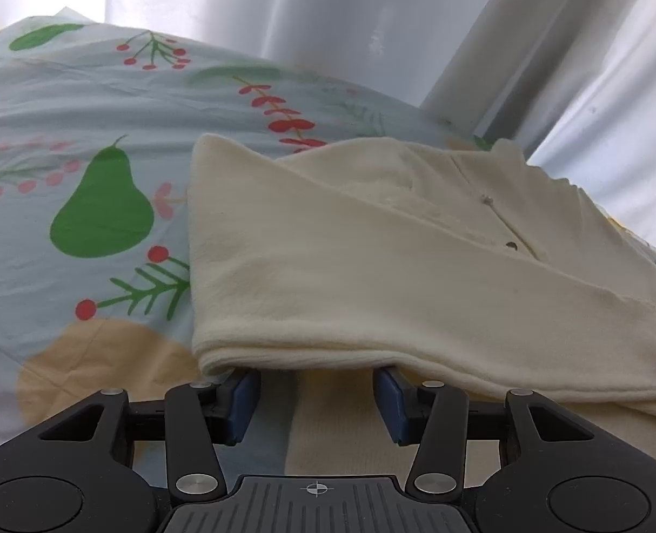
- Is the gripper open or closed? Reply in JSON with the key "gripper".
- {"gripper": "open"}
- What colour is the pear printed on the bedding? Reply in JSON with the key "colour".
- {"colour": "green"}
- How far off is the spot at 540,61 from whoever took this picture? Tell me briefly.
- Close to 31.7 cm.
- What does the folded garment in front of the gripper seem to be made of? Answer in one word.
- Fabric
